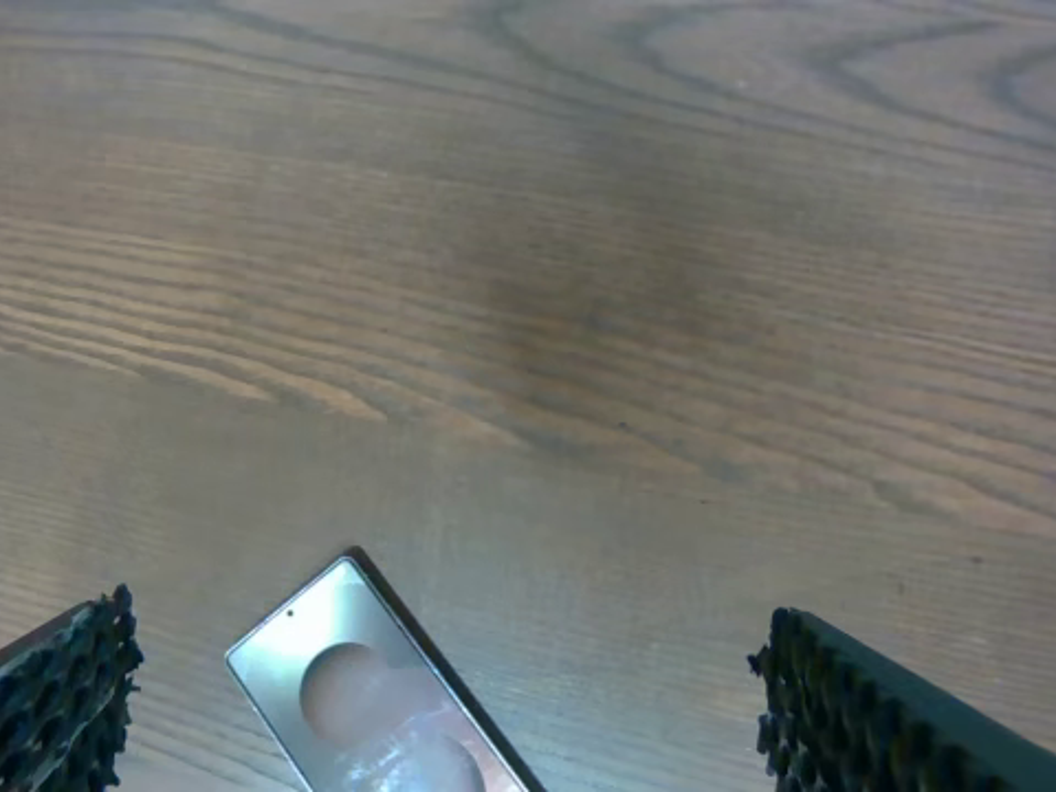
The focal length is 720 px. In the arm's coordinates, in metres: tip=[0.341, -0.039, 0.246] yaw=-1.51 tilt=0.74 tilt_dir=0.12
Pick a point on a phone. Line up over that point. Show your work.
Phone: at (381, 727)
Spot straight below the gripper: (488, 616)
Gap right in the picture ≈ -0.048 m
Gap up in the picture ≈ -0.049 m
Picture right, in the arm's axes = (cos(yaw), sin(yaw)) = (cos(-1.51), sin(-1.51)) = (0.061, -0.998)
Picture up, in the arm's axes = (-sin(yaw), cos(yaw)) = (0.998, 0.061)
Move = gap right * picture right + gap up * picture up = -0.048 * (0.061, -0.998) + (-0.049) * (0.998, 0.061) = (-0.052, 0.045) m
New position = tip + move = (0.341, -0.039) + (-0.052, 0.045) = (0.289, 0.006) m
Distance to move = sqrt((-0.052)^2 + 0.045^2) = 0.069 m
Already lined up (within 0.02 m)? 0.069 >= 0.02, so no
